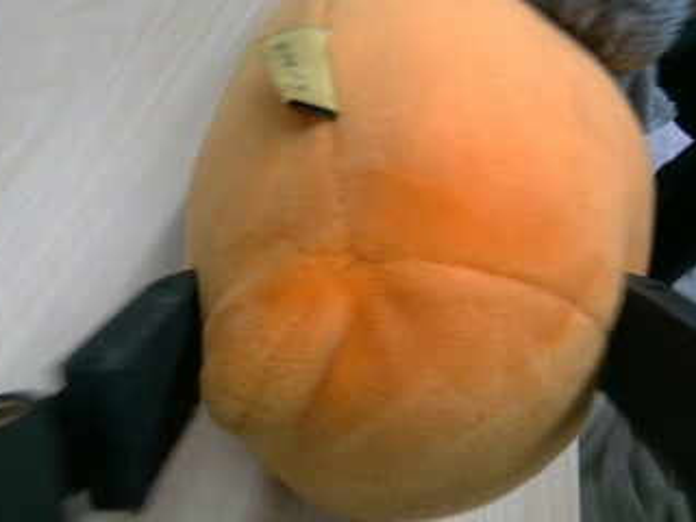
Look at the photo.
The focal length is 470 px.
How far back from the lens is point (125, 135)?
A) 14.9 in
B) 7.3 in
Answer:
B
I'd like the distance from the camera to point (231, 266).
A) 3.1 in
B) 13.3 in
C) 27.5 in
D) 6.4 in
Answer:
A
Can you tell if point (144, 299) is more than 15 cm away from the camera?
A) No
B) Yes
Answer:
A
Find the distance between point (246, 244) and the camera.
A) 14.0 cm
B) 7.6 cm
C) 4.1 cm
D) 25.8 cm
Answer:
B
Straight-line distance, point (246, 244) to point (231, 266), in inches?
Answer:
0.2 in
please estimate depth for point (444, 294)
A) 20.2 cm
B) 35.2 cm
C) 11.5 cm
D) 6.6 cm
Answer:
D
